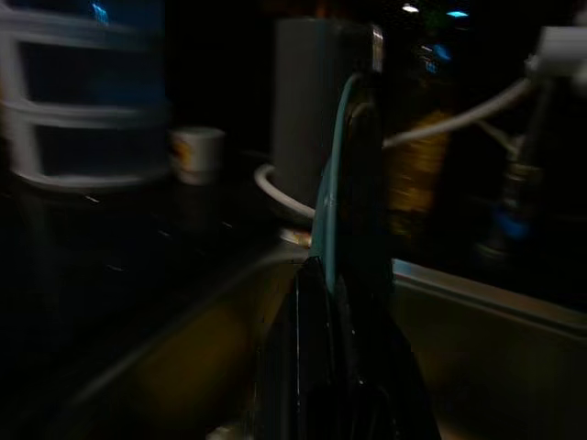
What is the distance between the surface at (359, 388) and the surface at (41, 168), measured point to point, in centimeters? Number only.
54.3
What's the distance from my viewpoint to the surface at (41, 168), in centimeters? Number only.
47.9
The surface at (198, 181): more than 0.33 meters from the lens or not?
Yes
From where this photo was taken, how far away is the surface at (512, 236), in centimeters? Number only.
36.8
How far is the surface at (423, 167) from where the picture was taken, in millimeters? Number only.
416
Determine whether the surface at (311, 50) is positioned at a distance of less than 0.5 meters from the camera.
Yes
